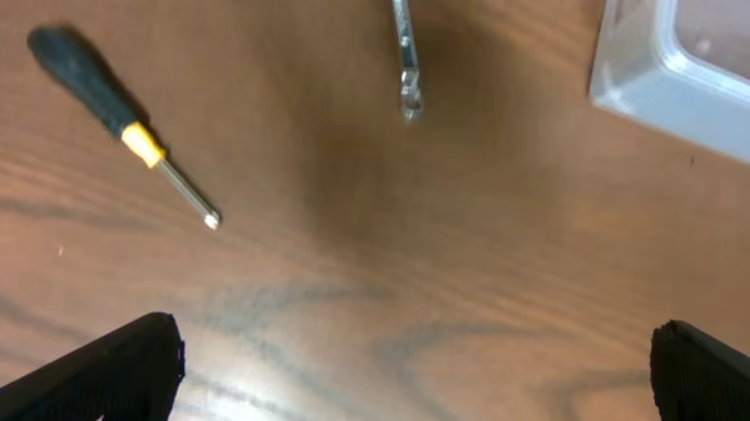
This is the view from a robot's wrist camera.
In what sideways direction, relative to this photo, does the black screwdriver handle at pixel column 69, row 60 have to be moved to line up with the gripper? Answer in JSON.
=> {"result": "right"}
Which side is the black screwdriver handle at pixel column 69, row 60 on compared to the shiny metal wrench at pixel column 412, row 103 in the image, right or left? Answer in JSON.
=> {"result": "left"}
